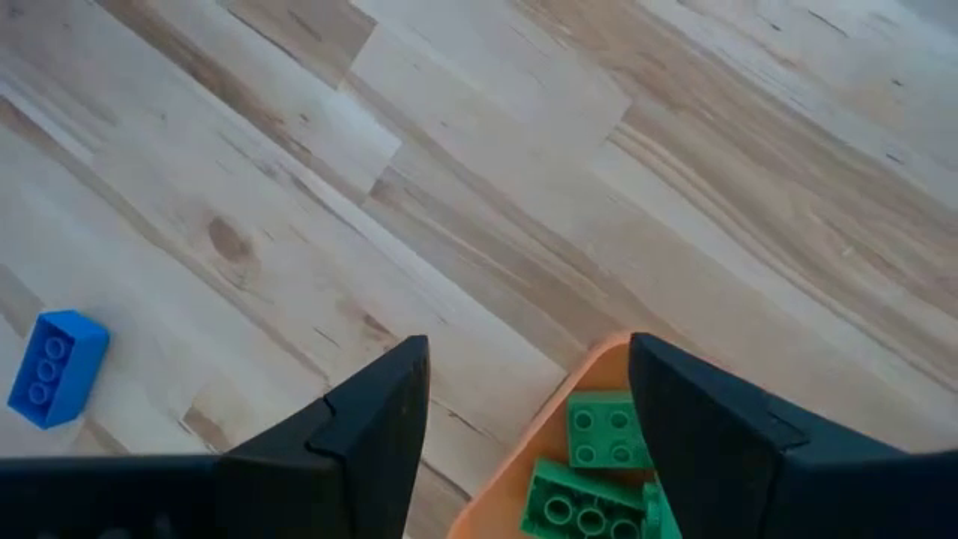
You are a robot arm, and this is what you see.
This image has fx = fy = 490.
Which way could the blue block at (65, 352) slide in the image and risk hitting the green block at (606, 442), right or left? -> Right.
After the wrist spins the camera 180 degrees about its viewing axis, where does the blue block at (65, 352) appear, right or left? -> Right.
